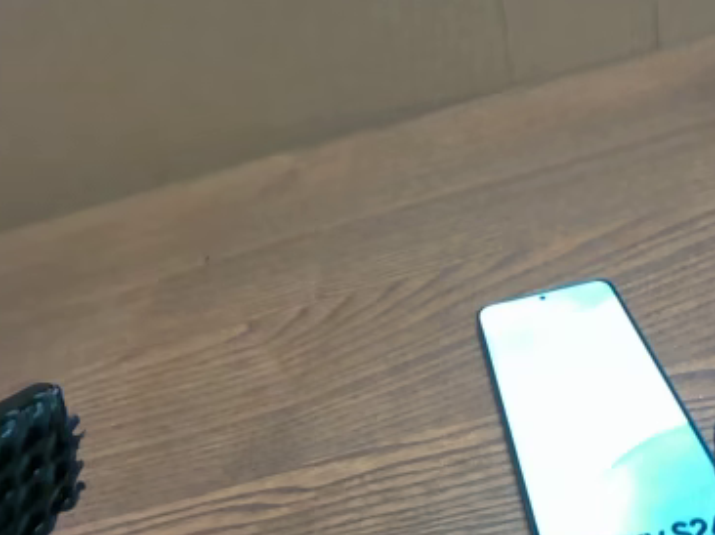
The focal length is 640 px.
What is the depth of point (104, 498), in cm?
31.3
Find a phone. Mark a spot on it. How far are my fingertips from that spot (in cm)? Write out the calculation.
Where the fingertips would meet: at (372, 421), depth ≈ 9.5 cm
Phone: at (608, 450), depth ≈ 25.9 cm
Ahead = object depth − fingertip depth = 25.9 − 9.5 = 16.4 cm
Right of the fingertips ≈ 9.5 cm
Down from the fingertips ≈ 7.0 cm
Straight-line distance = √(ahead² + right² + down²) = √(16.4² + 9.5² + 7.0²) = 20.2 cm
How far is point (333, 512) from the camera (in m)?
0.276
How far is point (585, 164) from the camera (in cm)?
46.8
